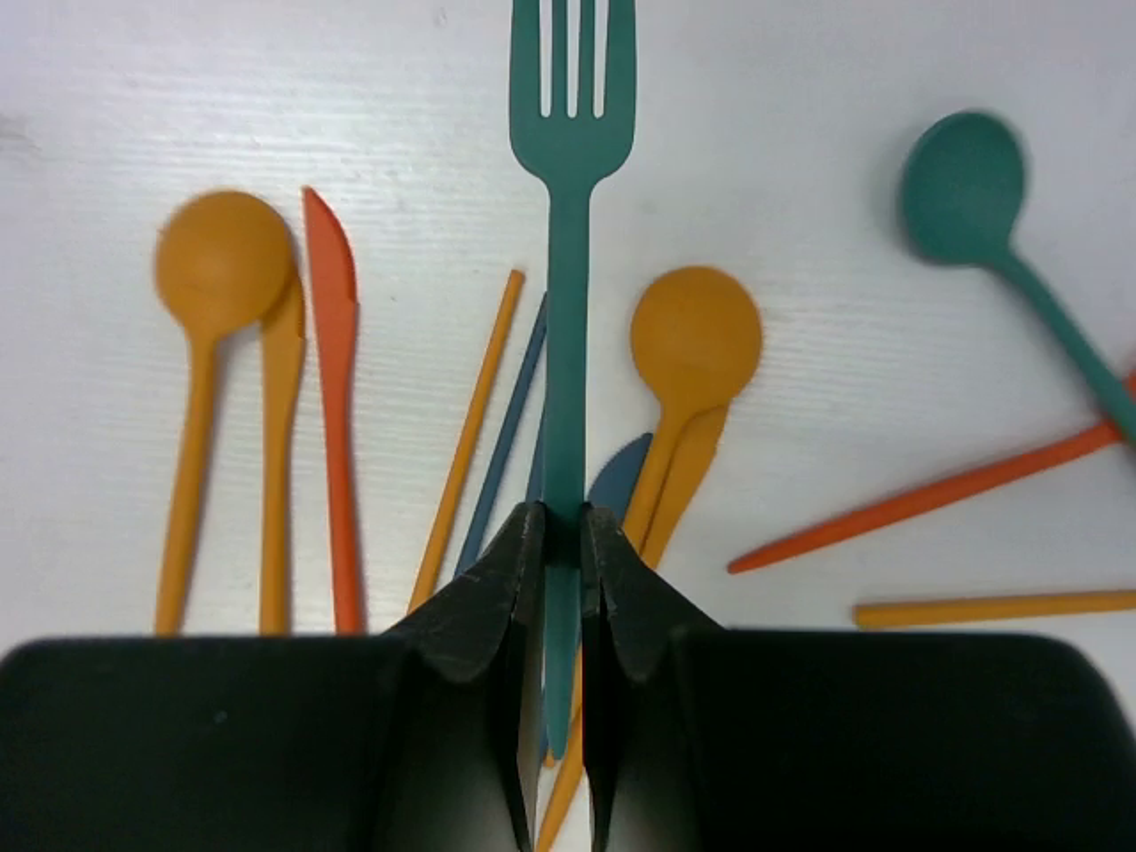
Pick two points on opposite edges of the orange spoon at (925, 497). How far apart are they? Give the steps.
Physical size: about 13.1 cm
Endpoints: (728, 568), (1117, 430)
Size in the image = sqrt((1117 - 728)^2 + (568 - 430)^2) = 413 px
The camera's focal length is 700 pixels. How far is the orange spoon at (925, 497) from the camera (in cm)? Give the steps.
Depth = focal length * physical size / size in the image = 700 * 13.1 / 413 = 22.2 cm
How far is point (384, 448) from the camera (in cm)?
22.6
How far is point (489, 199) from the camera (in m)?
0.215
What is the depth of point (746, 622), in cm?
23.3
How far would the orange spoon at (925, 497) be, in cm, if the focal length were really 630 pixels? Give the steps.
Depth = focal length * physical size / size in the image = 630 * 13.1 / 413 = 20.0 cm
